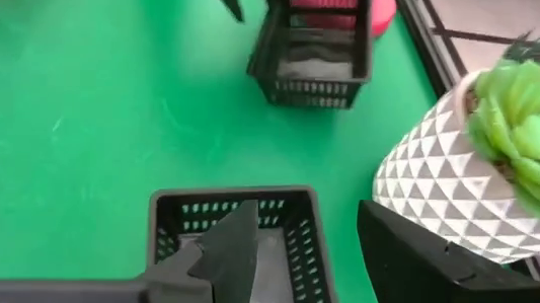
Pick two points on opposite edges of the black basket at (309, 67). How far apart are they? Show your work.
Real span ~ 10.9 cm
Edge pixels: (256, 44), (370, 48)
Span in pixels = sqrt((370 - 256)**2 + (48 - 44)**2) = 114 px
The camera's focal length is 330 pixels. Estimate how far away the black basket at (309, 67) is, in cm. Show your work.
Depth = focal length * real span / span in pixels = 330 * 10.9 / 114 = 31.6 cm
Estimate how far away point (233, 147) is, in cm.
31.1
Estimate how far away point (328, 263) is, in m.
0.213
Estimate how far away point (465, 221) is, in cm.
21.5
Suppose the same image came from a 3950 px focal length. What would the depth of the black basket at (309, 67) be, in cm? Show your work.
Depth = focal length * real span / span in pixels = 3950 * 10.9 / 114 = 377.7 cm
